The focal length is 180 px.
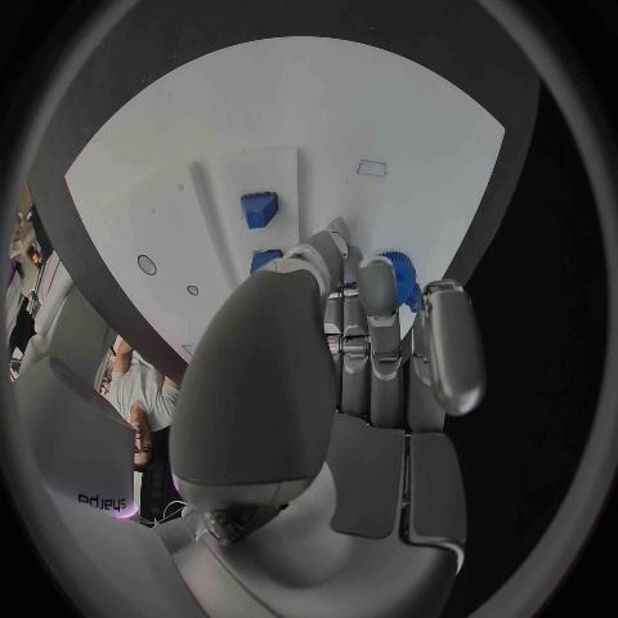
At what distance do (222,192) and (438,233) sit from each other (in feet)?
0.588

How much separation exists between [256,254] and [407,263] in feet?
0.427

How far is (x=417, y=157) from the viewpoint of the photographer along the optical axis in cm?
8.9

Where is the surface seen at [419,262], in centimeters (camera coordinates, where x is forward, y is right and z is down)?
(15.1, 10.7, -4.0)

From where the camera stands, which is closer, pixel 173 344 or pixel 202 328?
pixel 202 328

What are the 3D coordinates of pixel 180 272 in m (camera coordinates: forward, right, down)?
(0.129, -0.117, -0.028)

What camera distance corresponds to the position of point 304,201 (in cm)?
11.1

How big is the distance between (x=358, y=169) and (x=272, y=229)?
0.221 ft

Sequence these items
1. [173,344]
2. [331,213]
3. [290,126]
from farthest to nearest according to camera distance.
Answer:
[173,344]
[331,213]
[290,126]

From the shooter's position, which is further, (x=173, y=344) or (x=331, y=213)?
(x=173, y=344)

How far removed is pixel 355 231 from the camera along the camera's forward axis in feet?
0.423

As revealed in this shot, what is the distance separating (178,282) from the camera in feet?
0.447

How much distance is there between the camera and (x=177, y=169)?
0.075 metres

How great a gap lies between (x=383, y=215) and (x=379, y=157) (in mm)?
37

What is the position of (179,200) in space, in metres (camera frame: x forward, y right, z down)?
(0.088, -0.089, -0.060)

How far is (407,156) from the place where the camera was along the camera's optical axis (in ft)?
0.293

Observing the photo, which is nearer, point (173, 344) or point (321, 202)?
point (321, 202)

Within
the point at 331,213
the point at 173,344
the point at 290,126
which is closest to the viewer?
the point at 290,126

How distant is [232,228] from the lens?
111mm

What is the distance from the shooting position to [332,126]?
0.077 meters

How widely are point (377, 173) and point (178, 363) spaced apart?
1.307 ft

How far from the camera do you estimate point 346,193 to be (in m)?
0.108

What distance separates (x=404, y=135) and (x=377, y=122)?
0.069ft
